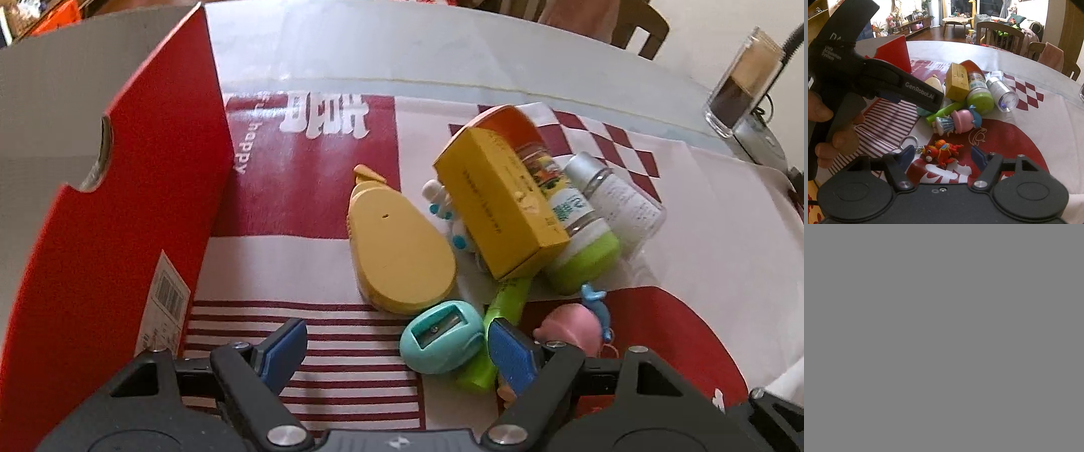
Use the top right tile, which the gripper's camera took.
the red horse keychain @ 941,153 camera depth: 16.5 centimeters
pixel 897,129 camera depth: 21.1 centimeters
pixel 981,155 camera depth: 10.2 centimeters
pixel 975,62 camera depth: 35.3 centimeters
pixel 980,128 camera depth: 19.9 centimeters
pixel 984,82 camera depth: 21.9 centimeters
